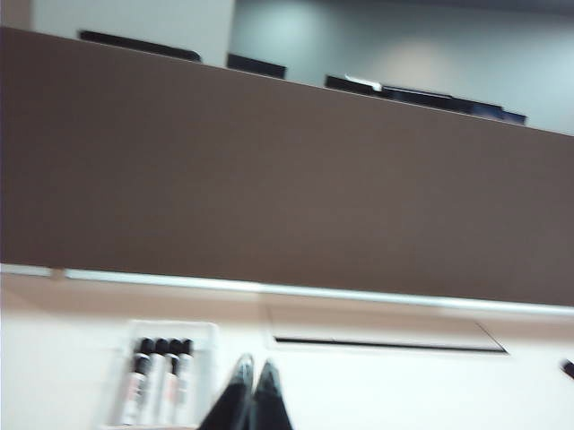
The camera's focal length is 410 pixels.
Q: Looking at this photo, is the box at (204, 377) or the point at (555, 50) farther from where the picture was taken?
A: the point at (555, 50)
